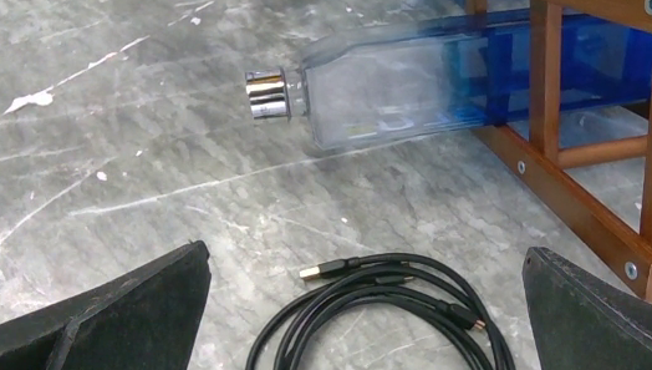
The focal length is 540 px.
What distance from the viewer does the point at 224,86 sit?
419mm

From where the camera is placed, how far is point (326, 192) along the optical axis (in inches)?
15.22

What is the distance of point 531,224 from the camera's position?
0.38 m

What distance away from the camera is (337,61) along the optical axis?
0.993 feet

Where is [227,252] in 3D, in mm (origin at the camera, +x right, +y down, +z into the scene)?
(-65, 45, 373)

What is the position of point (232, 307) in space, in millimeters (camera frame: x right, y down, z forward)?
(-60, 79, 359)

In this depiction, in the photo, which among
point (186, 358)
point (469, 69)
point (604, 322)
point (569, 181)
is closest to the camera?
point (604, 322)

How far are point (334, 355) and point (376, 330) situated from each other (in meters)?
0.03

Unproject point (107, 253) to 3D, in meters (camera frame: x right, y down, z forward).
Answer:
(-0.144, 0.045, 0.374)

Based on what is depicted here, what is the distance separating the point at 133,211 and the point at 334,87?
0.561ft

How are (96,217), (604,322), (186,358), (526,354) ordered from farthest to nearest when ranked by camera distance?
1. (96,217)
2. (526,354)
3. (186,358)
4. (604,322)

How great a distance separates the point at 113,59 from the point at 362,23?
194 mm

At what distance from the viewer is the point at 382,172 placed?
0.39m

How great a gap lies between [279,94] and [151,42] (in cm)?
16.7

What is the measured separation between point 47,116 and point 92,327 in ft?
1.19

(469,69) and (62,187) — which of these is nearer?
(469,69)

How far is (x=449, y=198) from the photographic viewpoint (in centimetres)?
38.3

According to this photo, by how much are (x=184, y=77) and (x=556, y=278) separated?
1.181ft

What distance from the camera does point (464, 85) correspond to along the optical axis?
0.32m

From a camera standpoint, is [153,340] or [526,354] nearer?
[153,340]

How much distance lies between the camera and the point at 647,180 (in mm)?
202

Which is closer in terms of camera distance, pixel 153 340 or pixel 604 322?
pixel 604 322

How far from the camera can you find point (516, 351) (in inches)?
13.52
